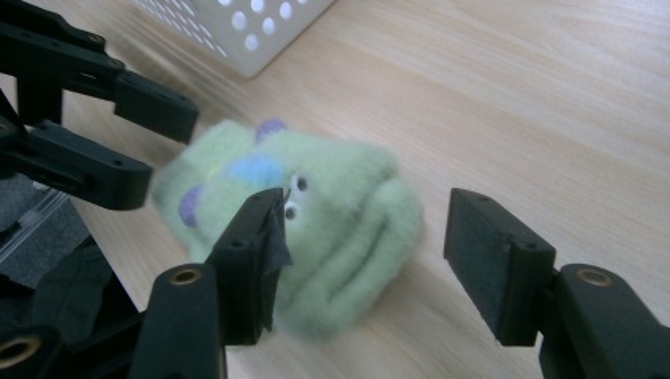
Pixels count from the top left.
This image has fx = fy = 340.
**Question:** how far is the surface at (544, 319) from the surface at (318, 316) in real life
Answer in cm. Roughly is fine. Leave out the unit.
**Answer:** 7

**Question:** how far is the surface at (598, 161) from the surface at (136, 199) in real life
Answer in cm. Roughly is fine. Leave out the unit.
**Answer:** 19

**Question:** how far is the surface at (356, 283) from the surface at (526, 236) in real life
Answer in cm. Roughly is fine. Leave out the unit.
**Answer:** 7

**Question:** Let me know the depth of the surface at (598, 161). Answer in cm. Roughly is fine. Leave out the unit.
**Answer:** 14

